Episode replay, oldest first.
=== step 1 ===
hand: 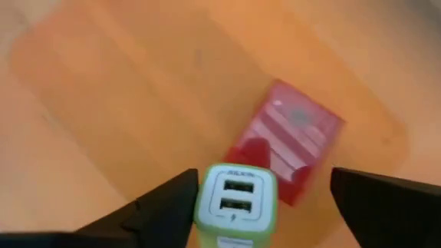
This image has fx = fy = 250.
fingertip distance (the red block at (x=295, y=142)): 3.8 cm.
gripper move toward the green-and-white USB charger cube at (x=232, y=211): Left by 1.5 cm, down by 0.2 cm, back by 2.0 cm.
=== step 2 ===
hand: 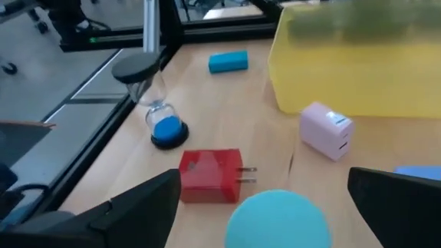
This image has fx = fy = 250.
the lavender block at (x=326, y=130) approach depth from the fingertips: 11.8 cm.
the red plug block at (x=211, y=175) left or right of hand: Left.
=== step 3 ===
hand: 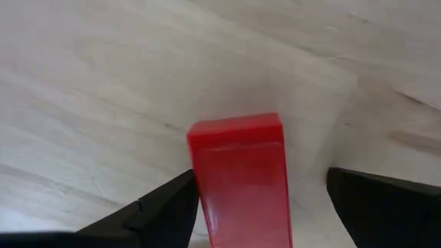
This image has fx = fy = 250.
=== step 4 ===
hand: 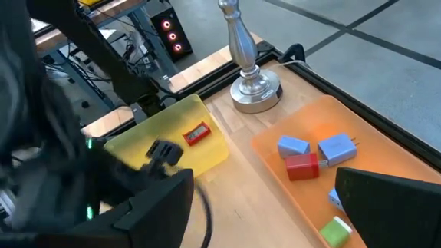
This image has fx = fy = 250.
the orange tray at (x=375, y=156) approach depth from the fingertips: 30.7 cm.
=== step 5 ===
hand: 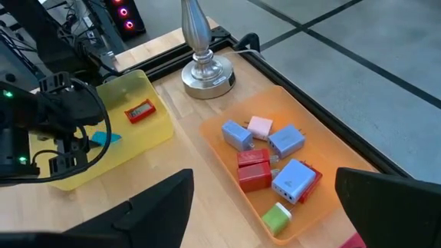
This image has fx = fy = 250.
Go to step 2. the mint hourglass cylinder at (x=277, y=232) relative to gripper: Right by 0.4 cm, down by 1.8 cm, back by 1.3 cm.
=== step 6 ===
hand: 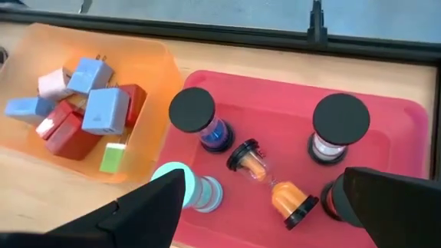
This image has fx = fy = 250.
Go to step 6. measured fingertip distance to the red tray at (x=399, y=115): 21.9 cm.
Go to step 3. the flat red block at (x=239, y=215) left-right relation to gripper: Left.
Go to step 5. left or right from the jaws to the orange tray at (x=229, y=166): Left.
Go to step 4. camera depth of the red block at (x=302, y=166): 43.4 cm.
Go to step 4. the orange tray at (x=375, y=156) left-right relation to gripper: Right.
